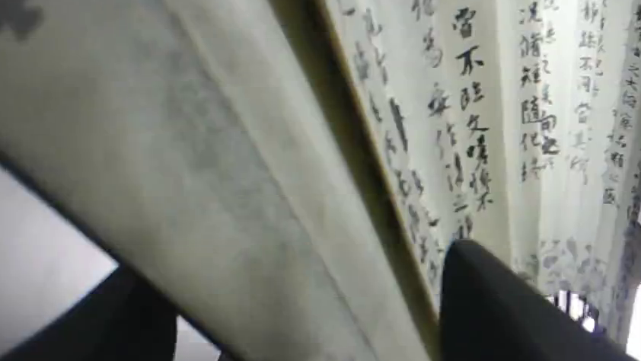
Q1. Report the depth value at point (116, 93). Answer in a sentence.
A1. The depth is 68 millimetres.

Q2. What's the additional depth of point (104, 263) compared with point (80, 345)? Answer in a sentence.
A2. That's about 321 millimetres.

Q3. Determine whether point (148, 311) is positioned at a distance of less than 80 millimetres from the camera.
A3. no

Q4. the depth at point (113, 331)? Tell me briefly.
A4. Maybe 87 millimetres.

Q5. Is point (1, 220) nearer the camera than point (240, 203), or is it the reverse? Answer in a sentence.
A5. The closer one is point (240, 203).

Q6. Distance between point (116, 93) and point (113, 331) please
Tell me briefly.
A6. Around 33 millimetres, point to point.

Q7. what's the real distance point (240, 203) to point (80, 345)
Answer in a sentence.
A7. It comes to 25 millimetres.

